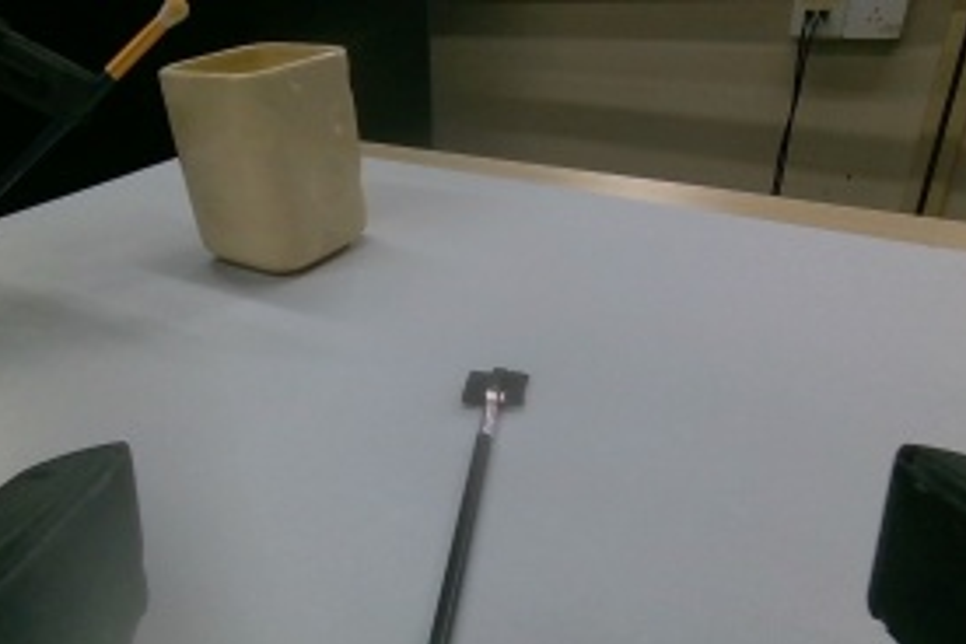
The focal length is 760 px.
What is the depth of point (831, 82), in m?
1.321
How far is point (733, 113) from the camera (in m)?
1.438
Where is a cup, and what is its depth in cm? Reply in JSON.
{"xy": [260, 103], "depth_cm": 38.1}
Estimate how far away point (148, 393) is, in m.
0.343
